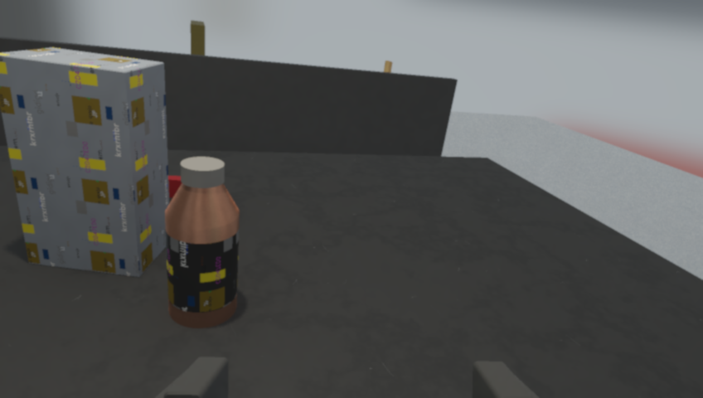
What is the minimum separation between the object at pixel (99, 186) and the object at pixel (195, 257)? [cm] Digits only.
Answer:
4.6
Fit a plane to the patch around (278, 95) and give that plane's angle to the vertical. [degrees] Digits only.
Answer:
0
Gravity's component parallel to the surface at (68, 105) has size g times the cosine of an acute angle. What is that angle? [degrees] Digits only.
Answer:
0
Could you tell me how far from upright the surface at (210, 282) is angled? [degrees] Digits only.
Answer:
0
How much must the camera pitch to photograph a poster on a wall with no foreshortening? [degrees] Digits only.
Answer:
23
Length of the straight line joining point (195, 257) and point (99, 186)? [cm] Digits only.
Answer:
11.4
